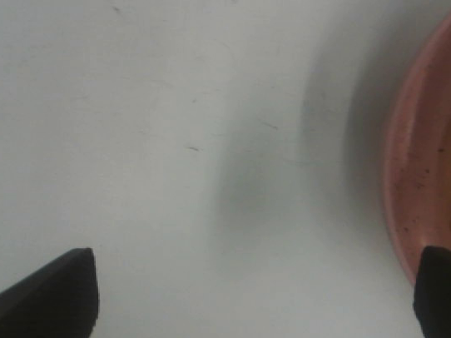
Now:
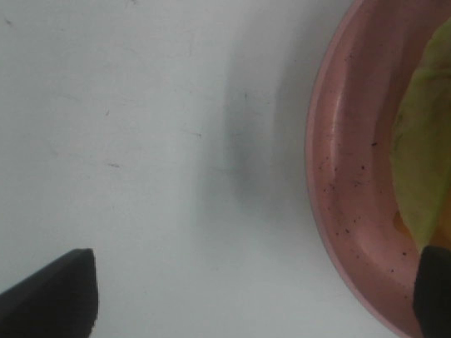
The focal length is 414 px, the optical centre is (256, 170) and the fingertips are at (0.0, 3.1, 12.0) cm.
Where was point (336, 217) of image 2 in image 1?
[397, 216]
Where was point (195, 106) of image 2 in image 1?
[274, 101]
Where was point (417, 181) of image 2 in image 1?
out of view
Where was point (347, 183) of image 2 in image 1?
[411, 184]
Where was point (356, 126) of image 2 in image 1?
[425, 132]
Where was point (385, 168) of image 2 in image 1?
[449, 173]
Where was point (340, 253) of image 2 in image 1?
[403, 248]
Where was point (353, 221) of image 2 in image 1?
[412, 221]
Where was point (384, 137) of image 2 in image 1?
out of view
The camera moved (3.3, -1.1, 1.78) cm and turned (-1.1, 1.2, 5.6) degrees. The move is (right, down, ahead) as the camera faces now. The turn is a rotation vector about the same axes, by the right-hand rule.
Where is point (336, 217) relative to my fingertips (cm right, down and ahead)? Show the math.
Same point in image 1: (397, 216)
Lens distortion: small
Corrected for the turn = (397, 216) rotated by (1.1, -1.2, -5.6) degrees = (391, 194)
Parallax in x = 391 - 336 = 55 px
Pixels from centre = 391 - 256 = 135 px
Depth = (focal length * move right - pixels from centre * move ahead) / parallax = (414 * 3.3 - 135 * 1.78) / 55 = (1366.2 - 240.3) / 55 = 1125.9 / 55 = 20.5 cm
Right of the camera = (x - centre x) * depth / focal length = (336 - 256) * 20.5 / 414 = 4.0 cm
Down from the camera = (y - centre y) * depth / focal length = (217 - 170) * 20.5 / 414 = 2.3 cm
Offset = (right, down, depth) - fingertips = (4.0, 2.3, 20.5) - (0.0, 3.1, 12.0) = (4.0, -0.8, 8.5) cm
Would the fingertips close on that exact spot? no
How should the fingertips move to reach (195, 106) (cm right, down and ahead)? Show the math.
Same point in image 1: (274, 101)
Lens distortion: small
Corrected for the turn = (274, 101) rotated by (1.1, -1.2, -5.6) degrees = (258, 92)
Parallax in x = 258 - 195 = 63 px
Pixels from centre = 258 - 256 = 2 px
Depth = (focal length * move right - pixels from centre * move ahead) / parallax = (414 * 3.3 - 2 * 1.78) / 63 = (1366.2 - 3.56) / 63 = 1362.64 / 63 = 21.6 cm
Right of the camera = (x - centre x) * depth / focal length = (195 - 256) * 21.6 / 414 = -3.2 cm
Down from the camera = (y - centre y) * depth / focal length = (106 - 170) * 21.6 / 414 = -3.3 cm
Offset = (right, down, depth) - fingertips = (-3.2, -3.3, 21.6) - (0.0, 3.1, 12.0) = (-3.2, -6.4, 9.6) cm
Would the fingertips close on that exact spot? no
